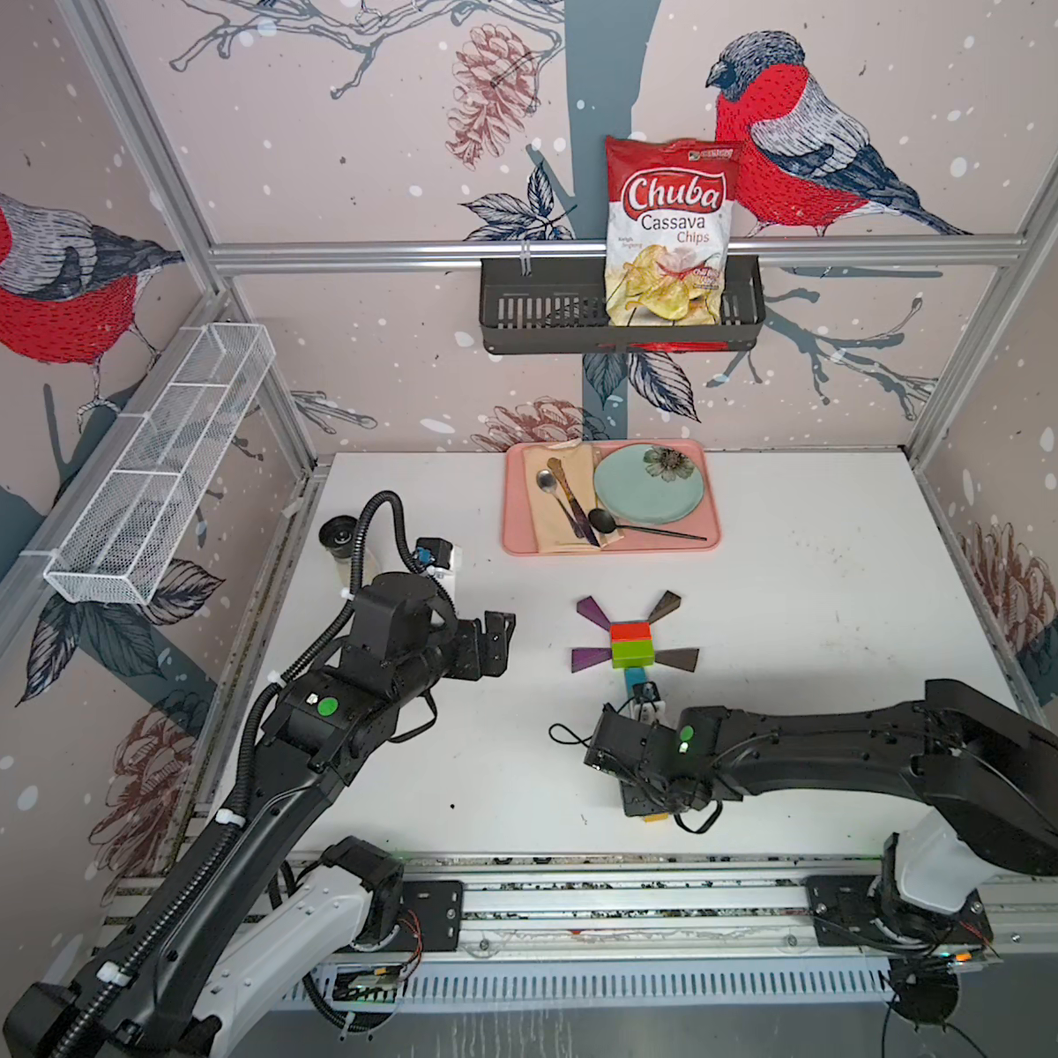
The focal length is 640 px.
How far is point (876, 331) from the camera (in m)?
1.08
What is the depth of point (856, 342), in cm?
109.8
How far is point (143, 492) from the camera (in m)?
0.76
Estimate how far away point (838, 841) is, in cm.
81.0
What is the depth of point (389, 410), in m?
1.21
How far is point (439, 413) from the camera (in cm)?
120.3
